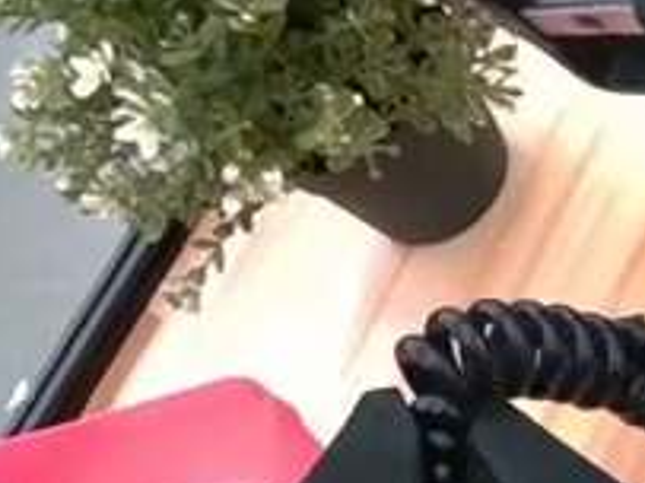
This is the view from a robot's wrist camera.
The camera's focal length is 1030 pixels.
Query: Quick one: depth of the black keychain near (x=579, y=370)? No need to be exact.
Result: 107 mm
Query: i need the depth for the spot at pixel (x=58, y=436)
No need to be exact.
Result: 400 mm
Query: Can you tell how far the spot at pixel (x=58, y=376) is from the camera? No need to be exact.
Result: 497 mm
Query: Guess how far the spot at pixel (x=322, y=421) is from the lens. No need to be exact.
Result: 421 mm
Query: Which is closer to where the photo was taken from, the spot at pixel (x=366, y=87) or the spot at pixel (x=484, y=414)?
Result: The spot at pixel (x=484, y=414)
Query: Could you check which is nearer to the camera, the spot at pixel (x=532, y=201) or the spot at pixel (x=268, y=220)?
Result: The spot at pixel (x=532, y=201)
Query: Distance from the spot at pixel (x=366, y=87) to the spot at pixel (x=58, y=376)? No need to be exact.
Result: 264 mm
